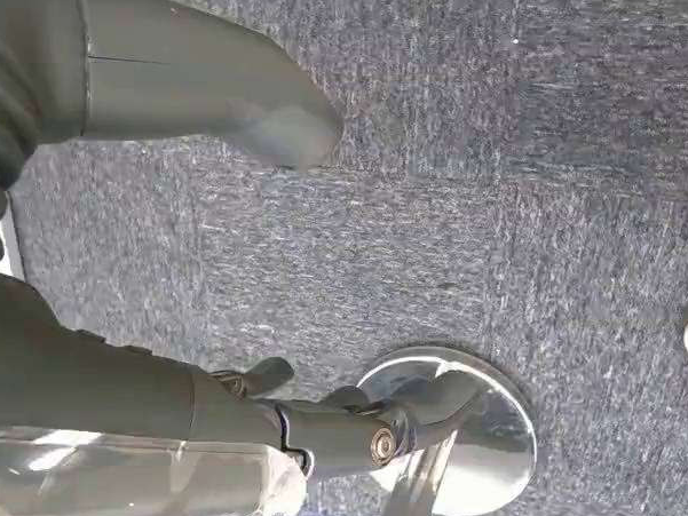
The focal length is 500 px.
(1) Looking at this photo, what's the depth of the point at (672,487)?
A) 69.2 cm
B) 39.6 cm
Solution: A
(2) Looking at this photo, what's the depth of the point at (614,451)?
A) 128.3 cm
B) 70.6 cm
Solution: B
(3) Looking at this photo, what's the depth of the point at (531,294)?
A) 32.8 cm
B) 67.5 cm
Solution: B
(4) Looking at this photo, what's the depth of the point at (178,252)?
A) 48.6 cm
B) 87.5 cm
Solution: B
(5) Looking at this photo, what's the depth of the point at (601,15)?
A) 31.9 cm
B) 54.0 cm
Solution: B
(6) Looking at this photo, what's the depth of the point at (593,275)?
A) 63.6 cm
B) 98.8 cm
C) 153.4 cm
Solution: A
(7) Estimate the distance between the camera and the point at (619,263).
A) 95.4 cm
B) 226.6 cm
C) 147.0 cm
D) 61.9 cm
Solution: D
